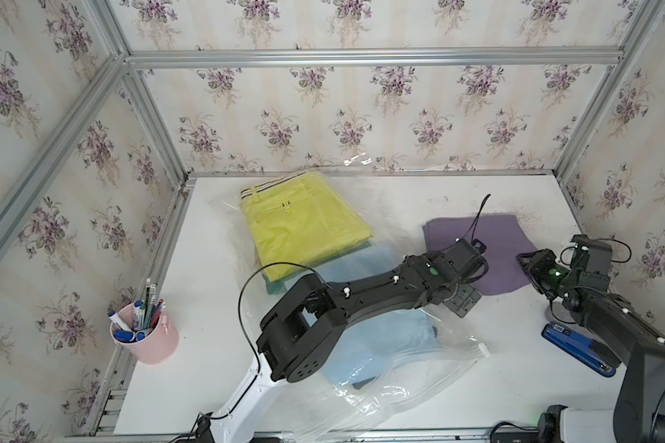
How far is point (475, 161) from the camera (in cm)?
125.5
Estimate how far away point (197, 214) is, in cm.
113.7
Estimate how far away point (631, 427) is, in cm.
45.0
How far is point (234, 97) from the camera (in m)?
1.072
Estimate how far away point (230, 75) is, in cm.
102.3
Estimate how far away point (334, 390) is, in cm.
82.1
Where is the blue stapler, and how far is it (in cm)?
(579, 348), 87.1 cm
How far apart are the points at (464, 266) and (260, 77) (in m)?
0.701
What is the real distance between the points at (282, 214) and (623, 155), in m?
0.876
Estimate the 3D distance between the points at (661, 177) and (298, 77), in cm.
88.8
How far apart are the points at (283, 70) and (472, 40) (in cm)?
47.5
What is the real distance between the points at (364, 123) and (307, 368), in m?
0.774
